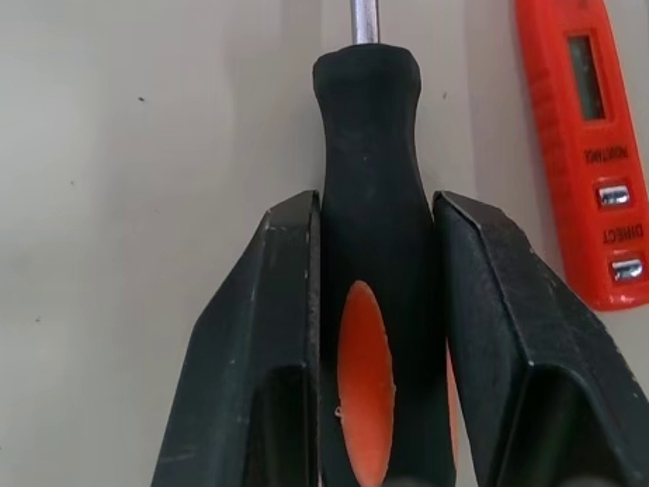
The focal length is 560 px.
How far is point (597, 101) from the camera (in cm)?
10.6
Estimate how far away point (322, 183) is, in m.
0.11
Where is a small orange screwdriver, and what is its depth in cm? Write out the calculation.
Position in the image: (579, 82)
Endpoints: (528, 83), (620, 65)
Apparent size = √((620 − 528)² + (83 − 65)²) = 94 px
Physical size ≈ 1.7 cm
Depth = focal length × physical size ÷ apparent size = 560 × 1.7 ÷ 94 = 10.1 cm
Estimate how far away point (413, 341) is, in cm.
8.4
